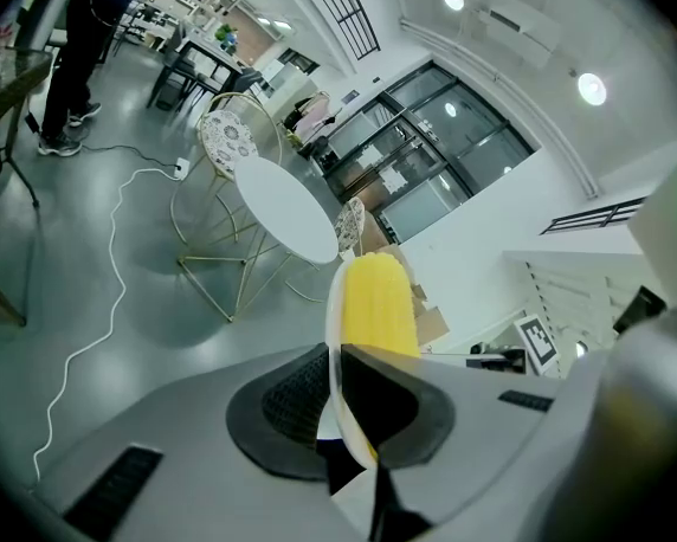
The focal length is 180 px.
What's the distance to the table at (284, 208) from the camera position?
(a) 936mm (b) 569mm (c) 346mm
b

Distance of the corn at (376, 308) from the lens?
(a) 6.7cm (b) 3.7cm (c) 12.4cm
c

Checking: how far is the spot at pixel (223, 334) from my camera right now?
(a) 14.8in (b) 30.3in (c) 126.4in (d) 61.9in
b

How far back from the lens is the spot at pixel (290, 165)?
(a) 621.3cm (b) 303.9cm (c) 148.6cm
b

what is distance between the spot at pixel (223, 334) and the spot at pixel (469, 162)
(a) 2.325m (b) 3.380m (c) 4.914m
c

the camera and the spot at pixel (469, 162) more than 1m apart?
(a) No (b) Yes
b

